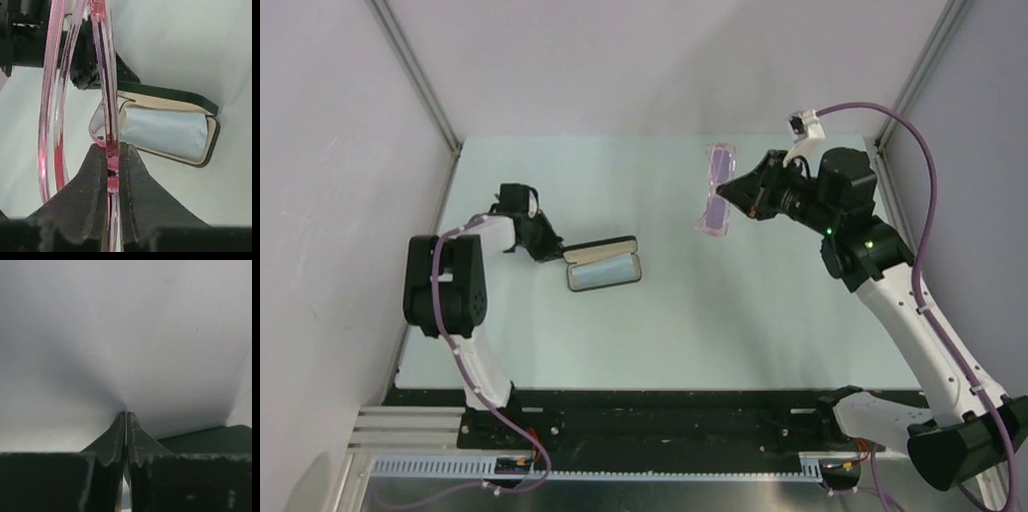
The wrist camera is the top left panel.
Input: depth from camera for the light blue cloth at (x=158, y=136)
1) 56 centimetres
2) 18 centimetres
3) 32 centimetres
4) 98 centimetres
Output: 1) 56 centimetres
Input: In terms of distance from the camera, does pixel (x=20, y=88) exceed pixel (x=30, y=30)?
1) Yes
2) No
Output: 1) Yes
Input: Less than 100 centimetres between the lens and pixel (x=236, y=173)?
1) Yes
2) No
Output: 1) Yes
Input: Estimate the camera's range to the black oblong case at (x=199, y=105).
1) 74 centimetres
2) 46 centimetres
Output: 2) 46 centimetres
